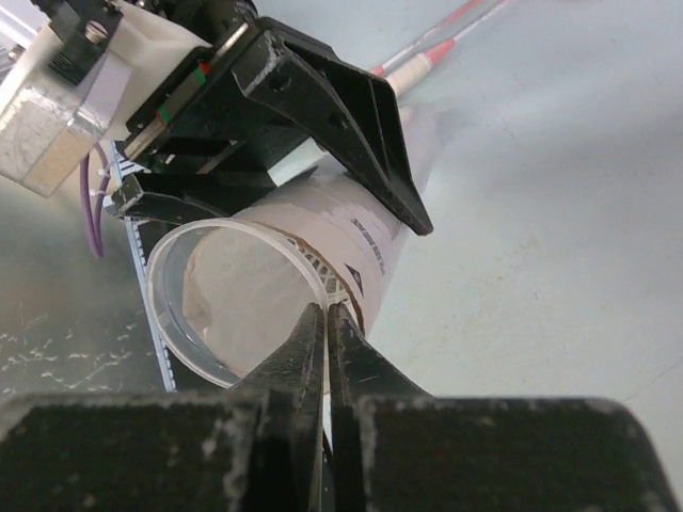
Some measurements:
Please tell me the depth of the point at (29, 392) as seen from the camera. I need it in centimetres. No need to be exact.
46 cm
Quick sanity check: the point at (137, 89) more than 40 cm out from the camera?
no
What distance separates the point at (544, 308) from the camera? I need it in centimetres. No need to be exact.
46 cm
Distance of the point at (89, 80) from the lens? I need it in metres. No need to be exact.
0.13 m
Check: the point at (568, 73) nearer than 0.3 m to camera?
no
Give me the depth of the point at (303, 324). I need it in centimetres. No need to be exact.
12 cm
